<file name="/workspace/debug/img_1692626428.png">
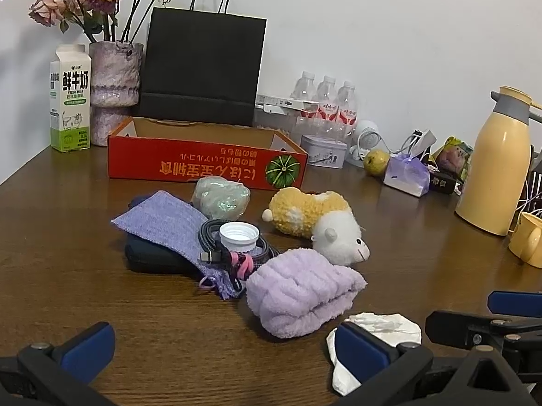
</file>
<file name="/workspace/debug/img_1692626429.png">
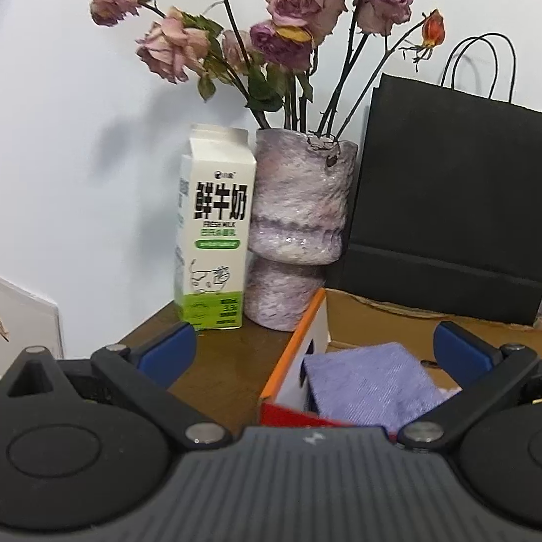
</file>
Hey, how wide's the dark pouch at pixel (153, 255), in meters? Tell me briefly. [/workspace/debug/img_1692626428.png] The dark pouch at pixel (153, 255): about 0.026 m.
